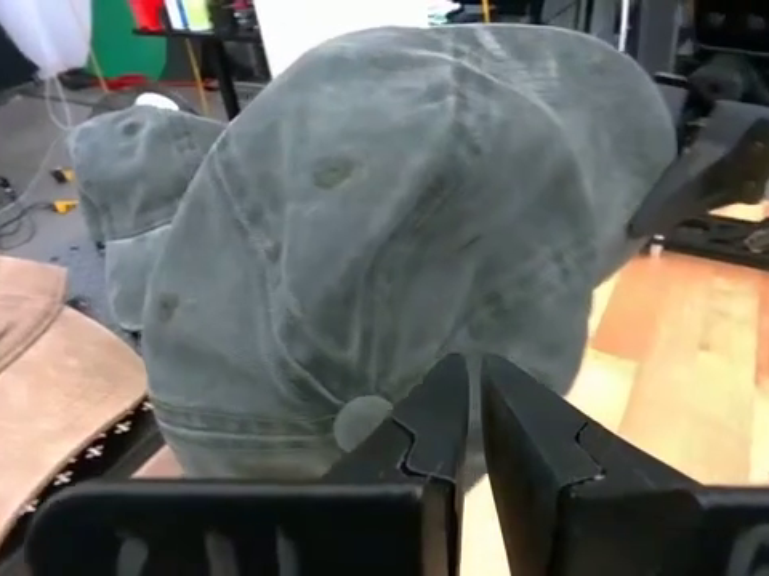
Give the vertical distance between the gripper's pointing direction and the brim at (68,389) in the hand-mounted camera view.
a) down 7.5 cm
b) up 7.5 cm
a
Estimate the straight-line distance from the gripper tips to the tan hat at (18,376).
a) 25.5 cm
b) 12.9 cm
a
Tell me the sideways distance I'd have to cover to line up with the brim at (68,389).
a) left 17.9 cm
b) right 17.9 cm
a
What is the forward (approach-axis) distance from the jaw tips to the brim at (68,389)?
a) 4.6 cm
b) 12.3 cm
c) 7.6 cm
b
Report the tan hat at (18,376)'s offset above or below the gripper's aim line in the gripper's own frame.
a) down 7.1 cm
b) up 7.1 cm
a
